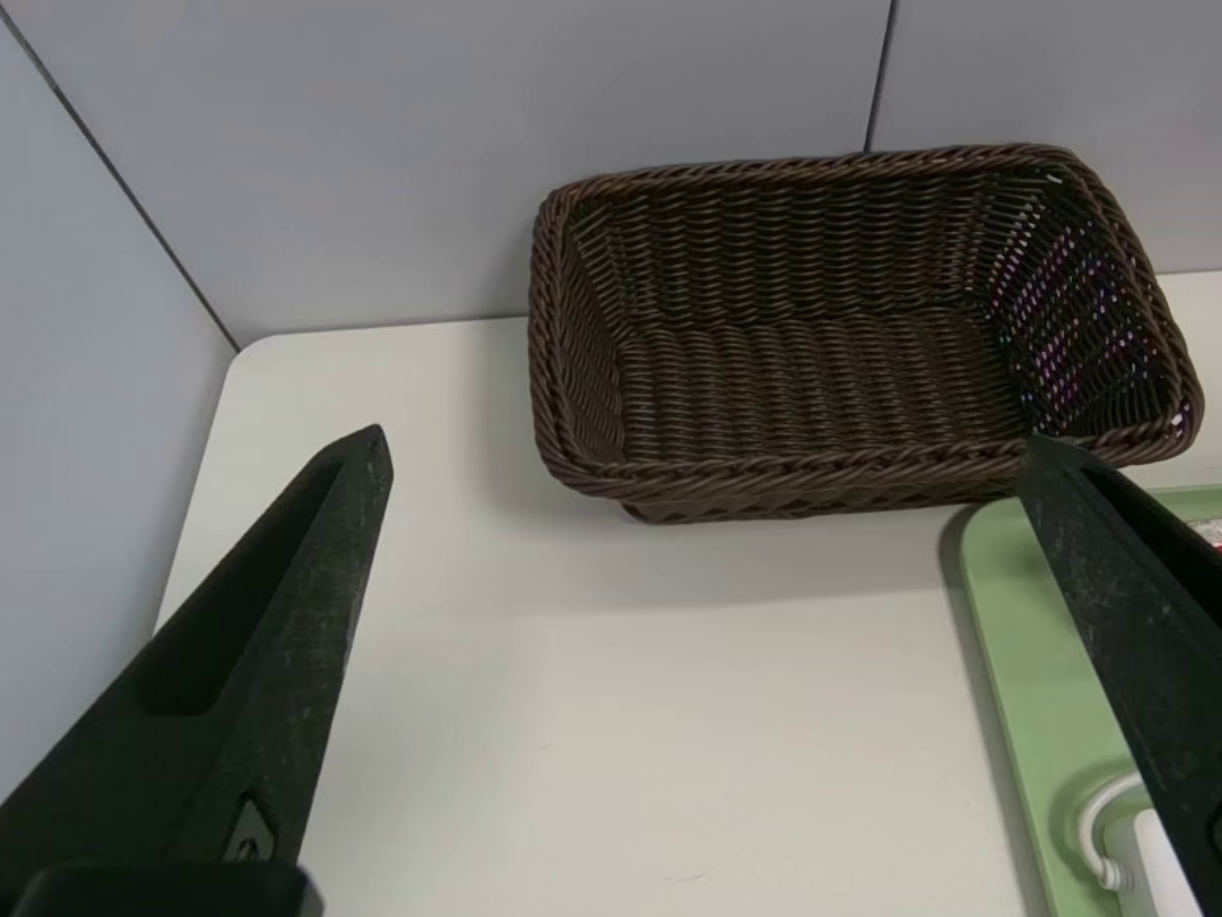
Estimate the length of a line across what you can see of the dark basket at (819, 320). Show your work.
Real size ≈ 29.9 cm
Edges: (530, 355), (1168, 312)
Size in pixels = sqrt((1168 - 530)^2 + (355 - 312)^2) = 639 px
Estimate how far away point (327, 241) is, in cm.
50.3
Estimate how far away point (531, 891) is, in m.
0.37
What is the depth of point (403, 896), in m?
0.38
